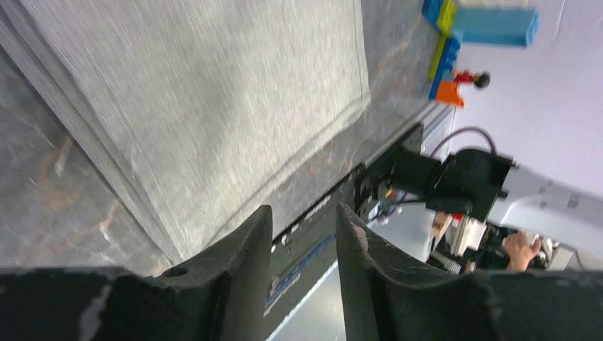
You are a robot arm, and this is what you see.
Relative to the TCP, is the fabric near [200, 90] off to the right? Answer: no
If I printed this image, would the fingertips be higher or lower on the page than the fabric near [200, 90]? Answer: lower
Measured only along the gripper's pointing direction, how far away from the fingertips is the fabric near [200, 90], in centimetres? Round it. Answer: 8
